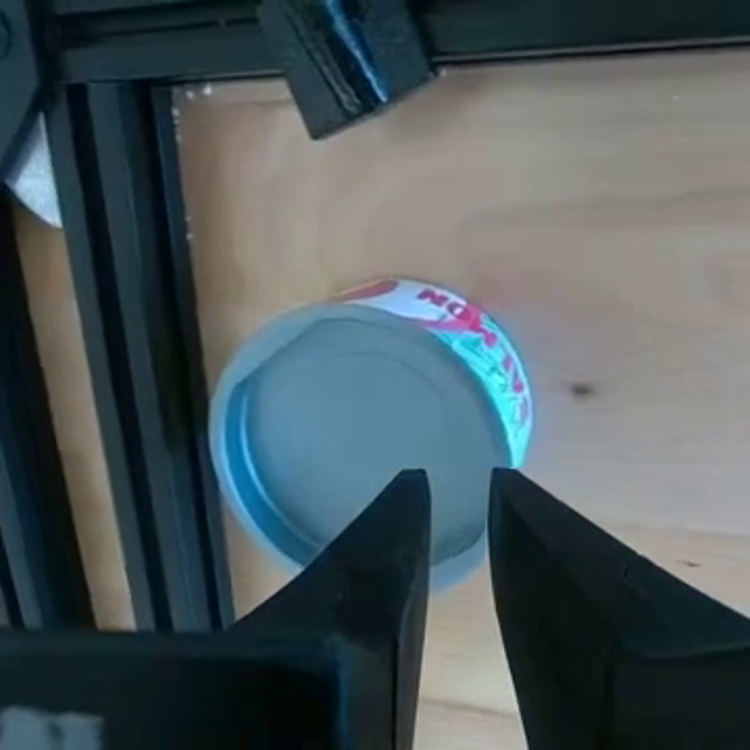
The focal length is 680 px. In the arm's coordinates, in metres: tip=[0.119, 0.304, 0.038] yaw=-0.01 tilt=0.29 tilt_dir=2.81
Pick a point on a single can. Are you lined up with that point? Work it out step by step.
Single can: pixel (369, 448)
Going straight down, the gripper lands at: (475, 453)
Gap right in the picture: about -0.022 m
Gap up in the picture: about -0.002 m
Picture right, in the arm's axes = (cos(yaw), sin(yaw)) = (cos(-0.01), sin(-0.01)) = (1.000, -0.010)
Picture up, in the arm's axes = (-sin(yaw), cos(yaw)) = (0.010, 1.000)
Move = gap right * picture right + gap up * picture up = -0.022 * (1.000, -0.010) + (-0.002) * (0.010, 1.000) = (-0.022, -0.002) m
New position = tip + move = (0.119, 0.304) + (-0.022, -0.002) = (0.097, 0.302) m
Distance to move = sqrt((-0.022)^2 + (-0.002)^2) = 0.022 m
Lined up (within 0.02 m)? 0.022 >= 0.02, so no
